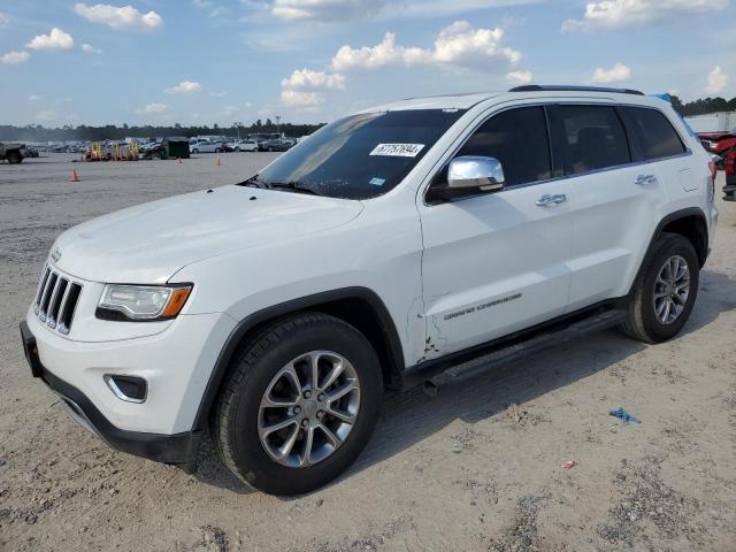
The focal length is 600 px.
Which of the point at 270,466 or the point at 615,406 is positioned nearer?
the point at 270,466

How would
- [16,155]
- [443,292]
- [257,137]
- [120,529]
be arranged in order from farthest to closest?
1. [257,137]
2. [16,155]
3. [443,292]
4. [120,529]

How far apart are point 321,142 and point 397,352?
1733 mm

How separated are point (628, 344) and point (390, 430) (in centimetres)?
234

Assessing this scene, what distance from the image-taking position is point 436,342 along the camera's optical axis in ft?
10.6

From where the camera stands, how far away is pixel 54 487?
303 centimetres

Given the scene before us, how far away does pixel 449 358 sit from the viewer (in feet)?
11.0

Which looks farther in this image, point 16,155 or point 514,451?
point 16,155

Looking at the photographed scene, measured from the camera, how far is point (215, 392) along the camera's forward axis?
258 centimetres

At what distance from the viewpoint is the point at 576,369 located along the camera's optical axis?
14.3 feet

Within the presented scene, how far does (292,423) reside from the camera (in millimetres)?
2844

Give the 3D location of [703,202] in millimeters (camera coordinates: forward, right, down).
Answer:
(4820, 2688, -586)

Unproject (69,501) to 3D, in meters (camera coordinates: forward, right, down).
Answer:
(2.92, -1.45, 1.10)

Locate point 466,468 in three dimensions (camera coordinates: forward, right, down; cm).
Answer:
(313, 51, 100)

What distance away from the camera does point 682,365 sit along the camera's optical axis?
4.34 meters

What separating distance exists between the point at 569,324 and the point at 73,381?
9.87 feet

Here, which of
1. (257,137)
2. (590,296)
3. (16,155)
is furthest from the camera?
(257,137)

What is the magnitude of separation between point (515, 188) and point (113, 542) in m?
2.79

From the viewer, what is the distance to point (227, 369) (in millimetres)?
2654

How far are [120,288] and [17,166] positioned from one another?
37307mm

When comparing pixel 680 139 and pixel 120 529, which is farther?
pixel 680 139

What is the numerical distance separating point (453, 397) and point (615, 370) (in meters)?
1.26

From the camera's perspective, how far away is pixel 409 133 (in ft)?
11.7
